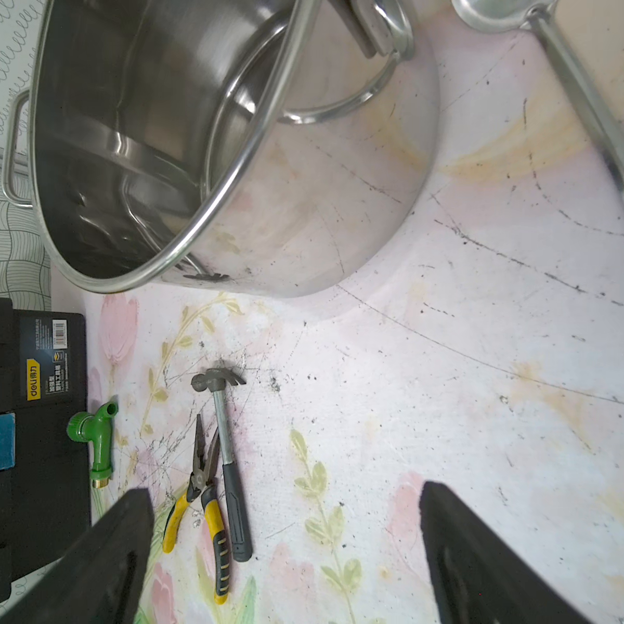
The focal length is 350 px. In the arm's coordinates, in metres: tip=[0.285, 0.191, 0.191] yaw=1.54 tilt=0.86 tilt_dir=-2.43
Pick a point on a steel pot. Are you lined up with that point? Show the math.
Steel pot: pixel (233, 126)
Spot straight below the gripper: (448, 417)
Error right in the picture ≈ -0.194 m
Error up in the picture ≈ 0.260 m
Picture right, in the arm's axes = (cos(yaw), sin(yaw)) = (cos(1.54), sin(1.54)) = (0.031, 1.000)
Picture up, in the arm's axes = (-sin(yaw), cos(yaw)) = (-1.000, 0.031)
Move = error right × picture right + error up × picture up = -0.194 × (0.031, 1.000) + 0.260 × (-1.000, 0.031) = (-0.266, -0.186) m
Goal = tip + move = (0.285, 0.191) + (-0.266, -0.186) = (0.019, 0.005) m
Length of the move = √((-0.266)² + (-0.186)²) = 0.325 m
Lined up (within 0.02 m)? 0.325 ≥ 0.02, so no
